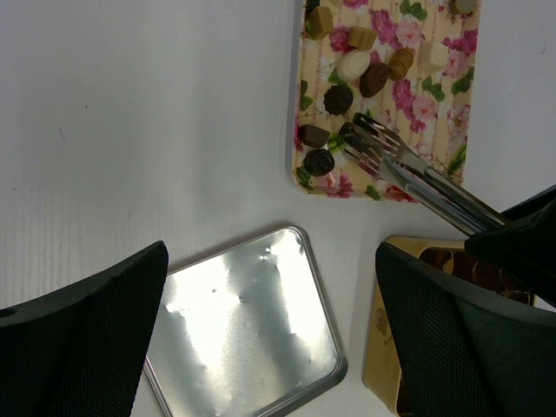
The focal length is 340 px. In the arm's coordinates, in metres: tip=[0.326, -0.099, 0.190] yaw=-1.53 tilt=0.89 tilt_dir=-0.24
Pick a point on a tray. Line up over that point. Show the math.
Tray: at (429, 117)
Going straight down, the gripper lands at: (211, 223)
Gap right in the image ≈ 0.244 m
Gap up in the image ≈ 0.113 m
Image right, in the arm's axes = (cos(yaw), sin(yaw)) = (cos(-1.53), sin(-1.53)) = (0.041, -0.999)
Image up, in the arm's axes = (-sin(yaw), cos(yaw)) = (0.999, 0.041)
Move = gap right × image right + gap up × image up = 0.244 × (0.041, -0.999) + 0.113 × (0.999, 0.041) = (0.123, -0.239) m
Target = tip + move = (0.326, -0.099) + (0.123, -0.239) = (0.449, -0.338) m
Length of the move = √(0.123² + (-0.239)²) = 0.269 m
Lined up before moving (within 0.02 m)? 0.269 ≥ 0.02, so no
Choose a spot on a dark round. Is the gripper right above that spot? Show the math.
Dark round: at (319, 162)
Going straight down, the gripper lands at: (211, 223)
Gap right in the image ≈ 0.101 m
Gap up in the image ≈ 0.057 m
Image right, in the arm's axes = (cos(yaw), sin(yaw)) = (cos(-1.53), sin(-1.53)) = (0.041, -0.999)
Image up, in the arm's axes = (-sin(yaw), cos(yaw)) = (0.999, 0.041)
Move = gap right × image right + gap up × image up = 0.101 × (0.041, -0.999) + 0.057 × (0.999, 0.041) = (0.061, -0.099) m
Target = tip + move = (0.326, -0.099) + (0.061, -0.099) = (0.387, -0.198) m
Length of the move = √(0.061² + (-0.099)²) = 0.116 m
Lined up (within 0.02 m)? 0.116 ≥ 0.02, so no
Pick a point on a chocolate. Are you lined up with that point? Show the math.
Chocolate: at (375, 77)
Going straight down, the gripper lands at: (211, 223)
Gap right in the image ≈ 0.163 m
Gap up in the image ≈ 0.145 m
Image right, in the arm's axes = (cos(yaw), sin(yaw)) = (cos(-1.53), sin(-1.53)) = (0.041, -0.999)
Image up, in the arm's axes = (-sin(yaw), cos(yaw)) = (0.999, 0.041)
Move = gap right × image right + gap up × image up = 0.163 × (0.041, -0.999) + 0.145 × (0.999, 0.041) = (0.152, -0.157) m
Target = tip + move = (0.326, -0.099) + (0.152, -0.157) = (0.478, -0.256) m
Length of the move = √(0.152² + (-0.157)²) = 0.219 m
Lined up (within 0.02 m)? 0.219 ≥ 0.02, so no
